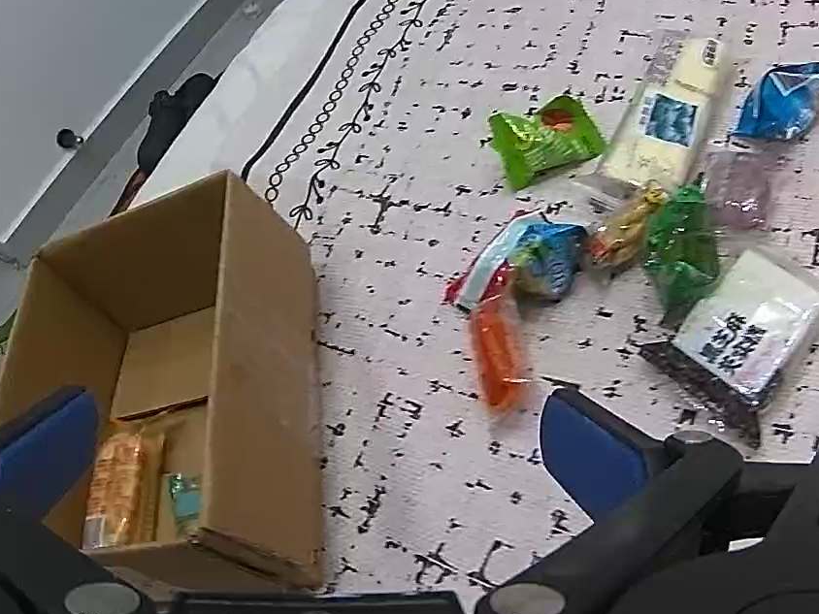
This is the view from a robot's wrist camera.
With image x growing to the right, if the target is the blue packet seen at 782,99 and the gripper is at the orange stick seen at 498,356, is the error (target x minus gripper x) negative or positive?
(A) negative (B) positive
(B)
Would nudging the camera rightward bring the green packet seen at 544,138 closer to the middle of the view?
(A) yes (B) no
(A)
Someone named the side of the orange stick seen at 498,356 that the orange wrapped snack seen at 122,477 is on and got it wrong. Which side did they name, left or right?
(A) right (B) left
(A)
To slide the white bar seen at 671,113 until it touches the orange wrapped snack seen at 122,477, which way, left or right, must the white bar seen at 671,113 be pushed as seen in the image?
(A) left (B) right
(A)
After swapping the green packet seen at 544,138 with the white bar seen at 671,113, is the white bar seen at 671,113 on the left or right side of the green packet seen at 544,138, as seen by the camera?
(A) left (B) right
(A)
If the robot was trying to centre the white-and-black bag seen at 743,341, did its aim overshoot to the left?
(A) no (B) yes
(B)
